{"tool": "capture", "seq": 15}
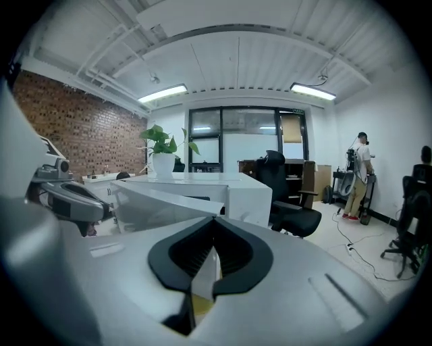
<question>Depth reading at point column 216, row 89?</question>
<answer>2.2 m</answer>
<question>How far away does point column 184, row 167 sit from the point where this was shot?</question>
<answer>2.8 m</answer>
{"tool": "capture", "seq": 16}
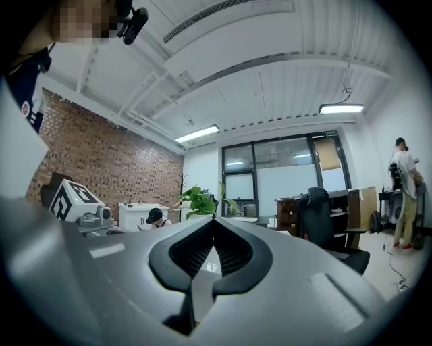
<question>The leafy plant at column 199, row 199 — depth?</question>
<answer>0.4 m</answer>
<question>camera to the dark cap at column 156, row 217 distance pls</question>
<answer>1.1 m</answer>
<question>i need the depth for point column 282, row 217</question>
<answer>1.1 m</answer>
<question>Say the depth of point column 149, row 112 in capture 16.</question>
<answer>2.0 m</answer>
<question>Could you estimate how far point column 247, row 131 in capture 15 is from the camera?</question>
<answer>2.7 m</answer>
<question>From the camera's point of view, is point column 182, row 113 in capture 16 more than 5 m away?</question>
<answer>No</answer>
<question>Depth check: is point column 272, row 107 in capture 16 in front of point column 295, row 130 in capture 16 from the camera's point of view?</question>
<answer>Yes</answer>
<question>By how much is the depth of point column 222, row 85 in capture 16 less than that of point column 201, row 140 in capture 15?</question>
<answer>1.4 m</answer>
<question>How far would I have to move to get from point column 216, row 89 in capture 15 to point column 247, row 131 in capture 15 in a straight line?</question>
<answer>1.4 m</answer>
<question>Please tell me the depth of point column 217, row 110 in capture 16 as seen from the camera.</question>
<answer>2.1 m</answer>
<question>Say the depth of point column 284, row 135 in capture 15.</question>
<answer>2.5 m</answer>
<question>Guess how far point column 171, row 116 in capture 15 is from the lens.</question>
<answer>2.7 m</answer>
